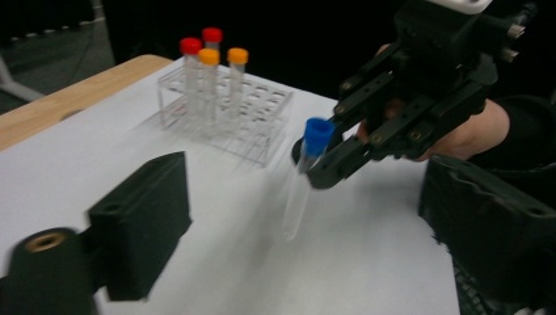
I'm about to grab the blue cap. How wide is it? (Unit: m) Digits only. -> 0.015
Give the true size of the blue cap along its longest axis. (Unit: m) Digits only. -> 0.022
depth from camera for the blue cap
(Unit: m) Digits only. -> 0.170
